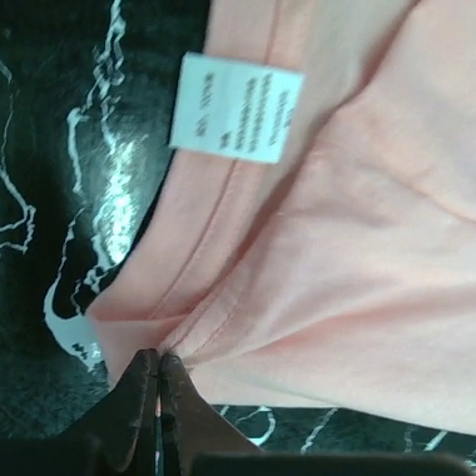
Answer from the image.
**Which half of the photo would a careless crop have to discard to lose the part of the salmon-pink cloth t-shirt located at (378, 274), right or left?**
right

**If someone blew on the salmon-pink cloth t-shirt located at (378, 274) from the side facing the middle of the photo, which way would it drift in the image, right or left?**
right

